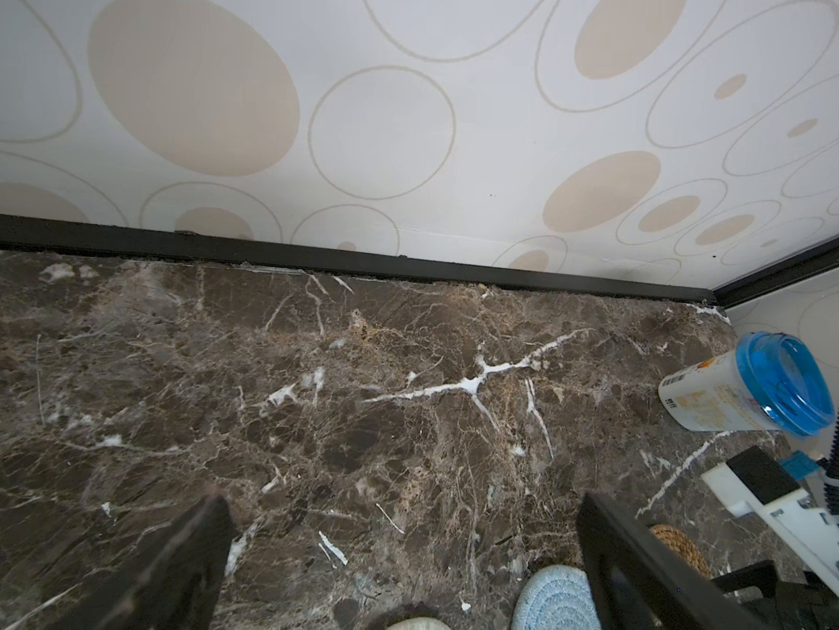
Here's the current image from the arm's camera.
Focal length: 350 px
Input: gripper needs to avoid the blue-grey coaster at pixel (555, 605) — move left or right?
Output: left
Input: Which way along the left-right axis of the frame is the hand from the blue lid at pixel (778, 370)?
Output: left
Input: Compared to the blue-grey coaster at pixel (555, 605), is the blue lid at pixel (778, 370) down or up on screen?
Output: up
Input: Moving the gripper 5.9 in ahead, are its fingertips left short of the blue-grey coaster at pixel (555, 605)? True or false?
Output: false
